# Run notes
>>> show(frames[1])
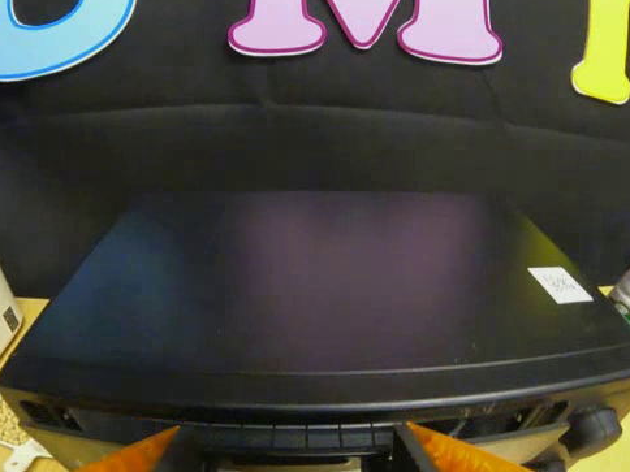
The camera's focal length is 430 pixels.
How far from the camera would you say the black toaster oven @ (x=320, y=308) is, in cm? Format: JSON {"result_cm": 20.1}
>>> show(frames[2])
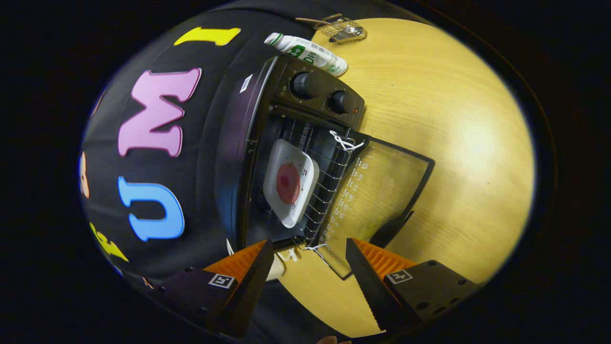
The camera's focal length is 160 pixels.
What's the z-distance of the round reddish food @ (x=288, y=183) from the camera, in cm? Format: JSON {"result_cm": 29.0}
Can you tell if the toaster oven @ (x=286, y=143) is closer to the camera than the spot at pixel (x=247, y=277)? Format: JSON {"result": false}
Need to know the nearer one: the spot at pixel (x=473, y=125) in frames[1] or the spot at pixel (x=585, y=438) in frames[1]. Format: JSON {"result": "spot at pixel (x=585, y=438) in frames[1]"}
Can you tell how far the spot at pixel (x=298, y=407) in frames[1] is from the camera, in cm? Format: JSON {"result_cm": 14.7}
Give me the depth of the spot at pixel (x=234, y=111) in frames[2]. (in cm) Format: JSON {"result_cm": 18.3}
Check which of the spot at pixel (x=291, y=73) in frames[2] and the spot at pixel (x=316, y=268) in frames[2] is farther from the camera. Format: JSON {"result": "spot at pixel (x=316, y=268) in frames[2]"}
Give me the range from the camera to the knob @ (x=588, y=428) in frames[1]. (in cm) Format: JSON {"result_cm": 16.7}
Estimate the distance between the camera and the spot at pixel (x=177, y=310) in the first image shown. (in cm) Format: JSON {"result_cm": 19.5}
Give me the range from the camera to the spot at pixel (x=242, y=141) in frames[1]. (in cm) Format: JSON {"result_cm": 53.8}
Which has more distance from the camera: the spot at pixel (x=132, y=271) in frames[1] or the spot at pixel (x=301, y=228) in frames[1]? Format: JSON {"result": "spot at pixel (x=301, y=228) in frames[1]"}
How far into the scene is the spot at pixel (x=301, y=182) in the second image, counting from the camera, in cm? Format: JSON {"result_cm": 26.3}
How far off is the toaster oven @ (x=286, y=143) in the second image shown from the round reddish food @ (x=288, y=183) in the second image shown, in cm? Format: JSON {"result_cm": 8.6}
